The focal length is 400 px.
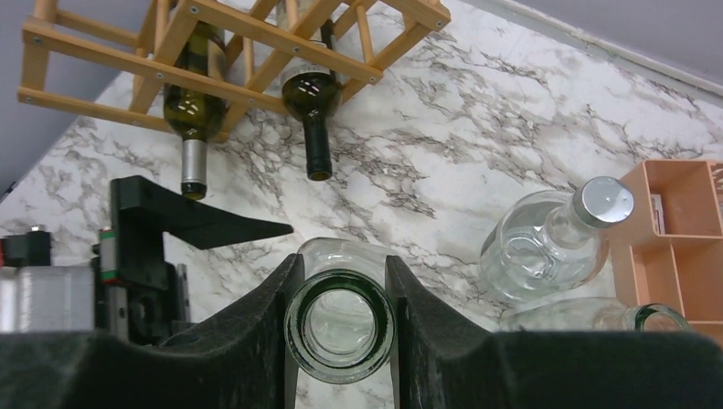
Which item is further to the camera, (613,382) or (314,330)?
(314,330)

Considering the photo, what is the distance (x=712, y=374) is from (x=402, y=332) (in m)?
0.07

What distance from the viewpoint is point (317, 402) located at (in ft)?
1.47

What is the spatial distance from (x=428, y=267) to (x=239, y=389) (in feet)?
1.42

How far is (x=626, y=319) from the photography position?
0.22 m

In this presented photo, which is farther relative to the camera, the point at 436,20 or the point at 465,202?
the point at 465,202

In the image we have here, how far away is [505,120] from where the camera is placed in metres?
0.54

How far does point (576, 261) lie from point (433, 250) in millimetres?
191

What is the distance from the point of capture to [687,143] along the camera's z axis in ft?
1.65

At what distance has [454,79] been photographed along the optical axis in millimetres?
572

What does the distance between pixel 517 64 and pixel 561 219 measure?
356mm

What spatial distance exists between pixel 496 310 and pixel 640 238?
0.551ft

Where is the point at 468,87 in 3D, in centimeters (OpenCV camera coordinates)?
(15.2, -16.7, 56.5)

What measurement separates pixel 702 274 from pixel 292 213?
0.46 meters

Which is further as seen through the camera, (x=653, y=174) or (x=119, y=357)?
(x=653, y=174)

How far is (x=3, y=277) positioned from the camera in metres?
0.15

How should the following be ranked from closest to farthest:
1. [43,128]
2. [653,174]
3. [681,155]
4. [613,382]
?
[613,382] → [653,174] → [681,155] → [43,128]

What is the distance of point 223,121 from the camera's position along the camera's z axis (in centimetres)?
51.9

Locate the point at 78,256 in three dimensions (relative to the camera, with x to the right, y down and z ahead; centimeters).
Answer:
(-39.0, 7.1, 54.0)

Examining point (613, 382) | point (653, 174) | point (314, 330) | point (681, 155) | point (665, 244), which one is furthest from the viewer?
point (681, 155)

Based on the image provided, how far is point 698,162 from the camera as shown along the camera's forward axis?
0.41 m

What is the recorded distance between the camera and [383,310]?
0.352 ft

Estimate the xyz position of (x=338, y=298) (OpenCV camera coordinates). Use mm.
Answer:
(-6, 26, 108)
